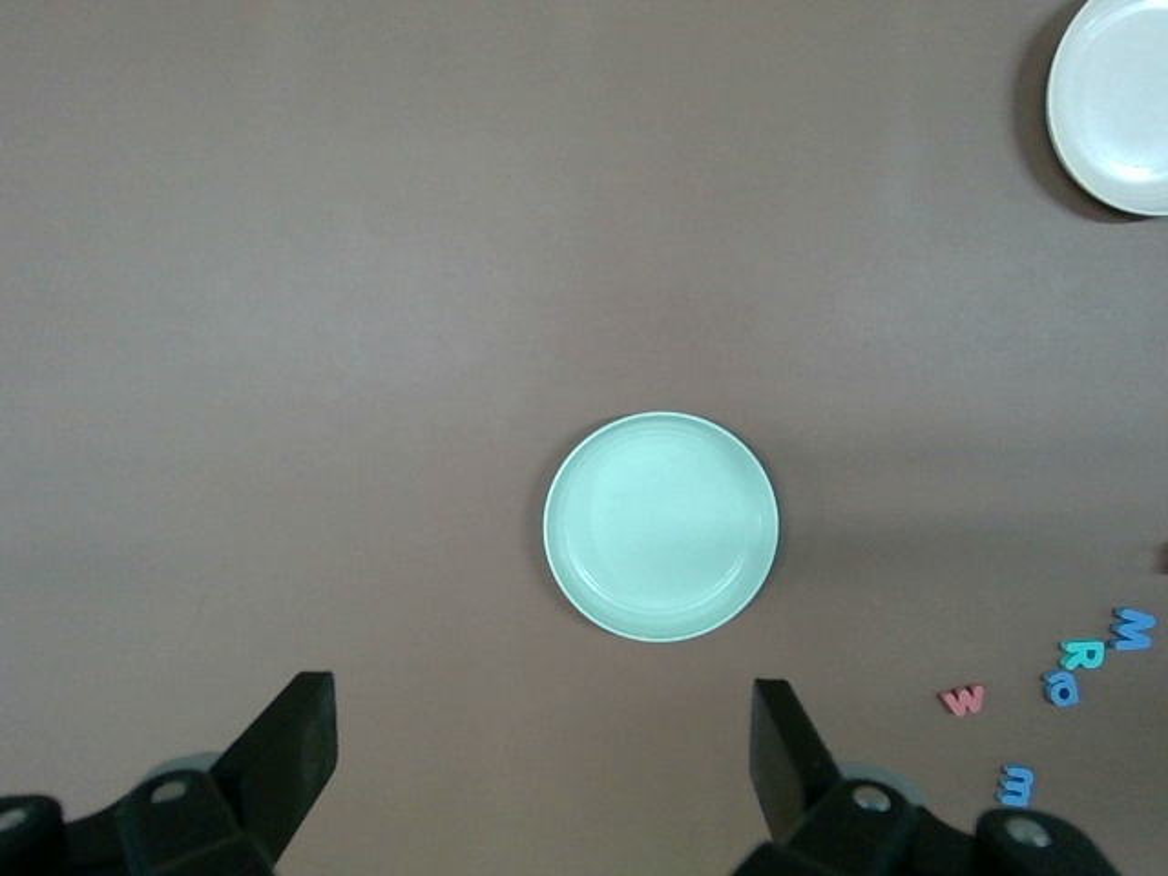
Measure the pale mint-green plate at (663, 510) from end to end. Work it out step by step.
Real span ≈ 20.0 cm
Edges: (544, 527), (778, 527)
Apparent span = 778 - 544 = 234 px
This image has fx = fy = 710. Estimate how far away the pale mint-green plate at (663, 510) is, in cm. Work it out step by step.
Depth = focal length · real span / apparent span = 710 · 20.0 / 234 = 60.7 cm
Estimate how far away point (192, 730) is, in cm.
64.6
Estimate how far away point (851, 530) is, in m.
0.63
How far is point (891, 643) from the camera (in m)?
0.64
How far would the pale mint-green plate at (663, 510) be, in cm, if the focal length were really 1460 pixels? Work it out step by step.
Depth = focal length · real span / apparent span = 1460 · 20.0 / 234 = 124.8 cm
